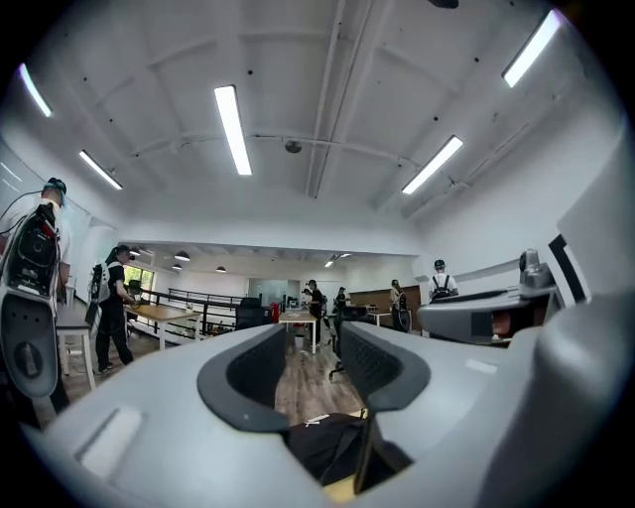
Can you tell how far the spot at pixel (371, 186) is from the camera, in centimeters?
About 309.2 cm.
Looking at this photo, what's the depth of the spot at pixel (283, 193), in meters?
About 3.319 m.
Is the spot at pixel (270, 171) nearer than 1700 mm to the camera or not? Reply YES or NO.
NO.
